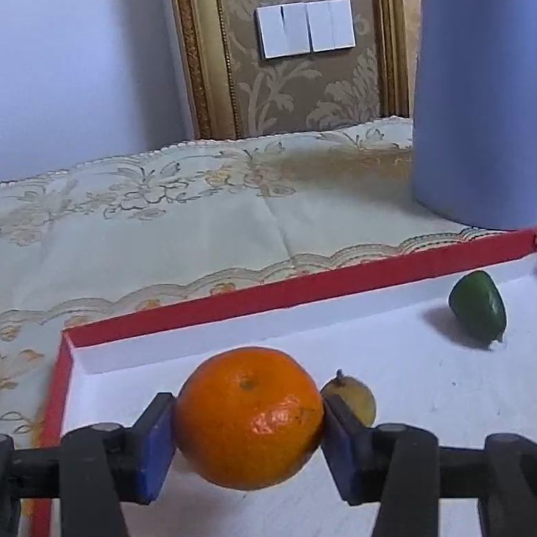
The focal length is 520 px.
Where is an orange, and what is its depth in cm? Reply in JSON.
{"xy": [248, 414], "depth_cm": 13.1}
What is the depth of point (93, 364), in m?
0.295
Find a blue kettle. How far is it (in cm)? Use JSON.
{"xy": [499, 138], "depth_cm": 34.9}
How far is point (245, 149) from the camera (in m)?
0.600
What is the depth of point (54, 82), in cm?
82.3
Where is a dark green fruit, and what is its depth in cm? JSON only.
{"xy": [476, 304], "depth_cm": 27.2}
